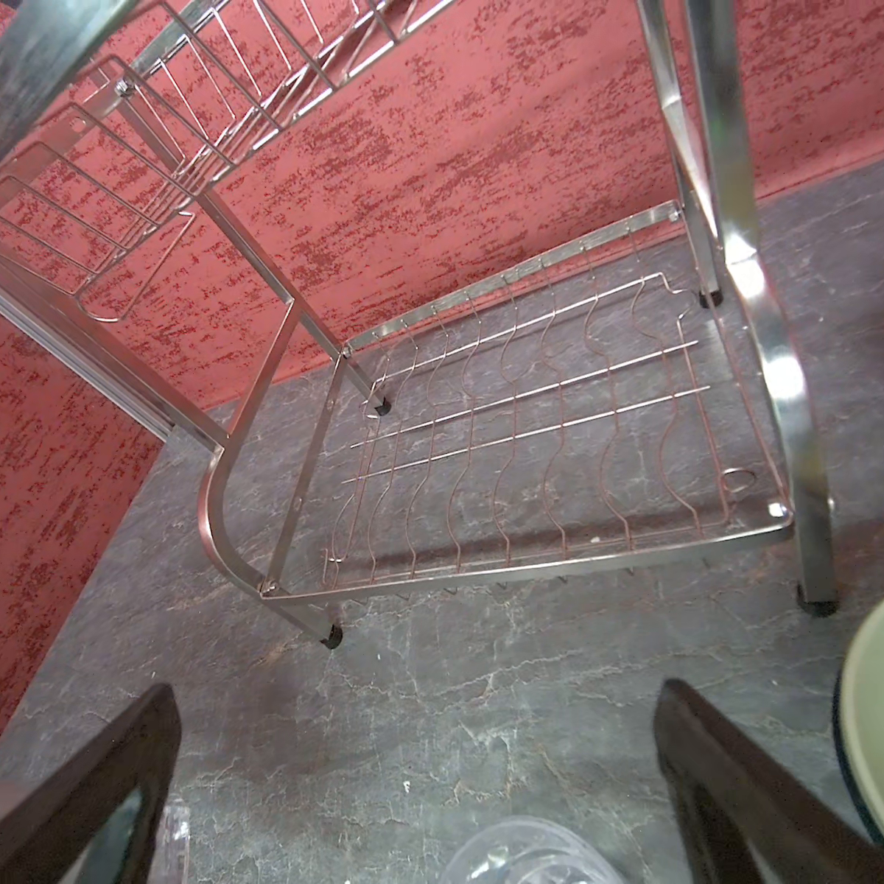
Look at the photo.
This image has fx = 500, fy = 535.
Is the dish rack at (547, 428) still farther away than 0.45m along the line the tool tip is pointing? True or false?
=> False
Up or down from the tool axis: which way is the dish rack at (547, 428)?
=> Down.
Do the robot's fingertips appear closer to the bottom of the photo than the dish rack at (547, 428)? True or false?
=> True.
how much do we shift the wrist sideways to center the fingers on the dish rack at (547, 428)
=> 4.6in right.
